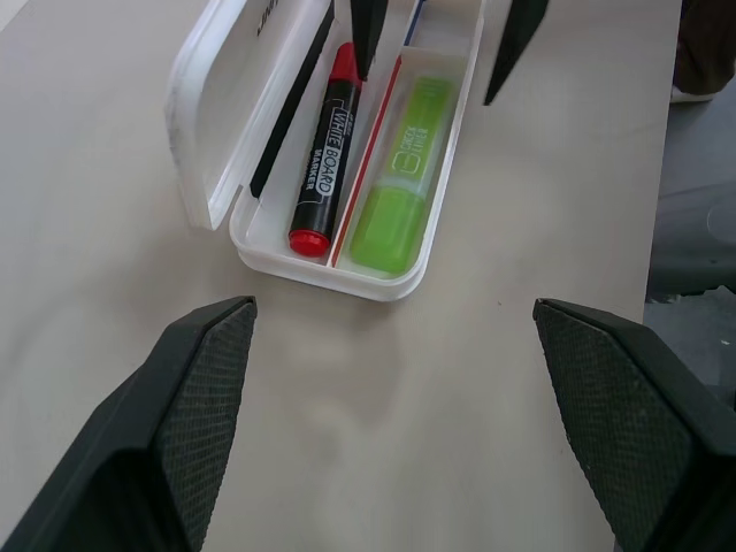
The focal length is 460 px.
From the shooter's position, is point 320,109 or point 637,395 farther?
point 320,109

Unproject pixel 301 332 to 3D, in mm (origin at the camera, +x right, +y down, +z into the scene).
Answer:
(-28, 23, 190)

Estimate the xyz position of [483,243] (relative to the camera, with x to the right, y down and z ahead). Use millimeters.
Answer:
(51, -15, 200)

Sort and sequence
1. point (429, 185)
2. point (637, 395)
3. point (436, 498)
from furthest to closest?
1. point (429, 185)
2. point (436, 498)
3. point (637, 395)

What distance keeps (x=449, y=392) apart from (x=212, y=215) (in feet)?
0.364

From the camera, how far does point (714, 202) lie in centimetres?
36.3

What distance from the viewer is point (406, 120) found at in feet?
0.706

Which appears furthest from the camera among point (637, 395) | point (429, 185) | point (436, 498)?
point (429, 185)

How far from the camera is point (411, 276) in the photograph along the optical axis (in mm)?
177

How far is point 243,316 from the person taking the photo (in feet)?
0.312

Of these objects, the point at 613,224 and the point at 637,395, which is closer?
the point at 637,395

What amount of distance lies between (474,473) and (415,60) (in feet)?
0.653

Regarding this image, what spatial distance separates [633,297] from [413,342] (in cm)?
9.1

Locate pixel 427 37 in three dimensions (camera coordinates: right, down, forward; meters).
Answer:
(0.033, -0.132, 0.247)

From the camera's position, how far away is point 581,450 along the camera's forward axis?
8.2 cm

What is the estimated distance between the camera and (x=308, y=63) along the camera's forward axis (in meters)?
0.234

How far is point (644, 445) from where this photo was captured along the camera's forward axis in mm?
65

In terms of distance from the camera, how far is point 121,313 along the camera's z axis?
7.72 inches

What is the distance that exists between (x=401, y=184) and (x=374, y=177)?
0.80 inches

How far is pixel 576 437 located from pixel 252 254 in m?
0.139

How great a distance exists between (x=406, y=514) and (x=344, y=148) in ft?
0.494

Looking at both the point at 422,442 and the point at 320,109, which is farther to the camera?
the point at 320,109

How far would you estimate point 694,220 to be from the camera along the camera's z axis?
0.369 metres
